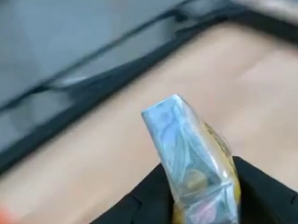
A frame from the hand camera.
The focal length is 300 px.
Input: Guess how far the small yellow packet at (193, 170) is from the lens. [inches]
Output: The small yellow packet at (193, 170) sits about 3.1 inches away.
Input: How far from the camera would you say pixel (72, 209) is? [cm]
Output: About 33.1 centimetres from the camera.
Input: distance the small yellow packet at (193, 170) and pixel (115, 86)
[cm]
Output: About 38.7 centimetres apart.
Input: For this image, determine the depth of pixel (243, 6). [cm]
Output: 63.1 centimetres from the camera.
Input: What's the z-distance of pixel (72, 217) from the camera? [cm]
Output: That's 32.5 centimetres.
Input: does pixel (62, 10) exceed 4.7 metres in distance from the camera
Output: no
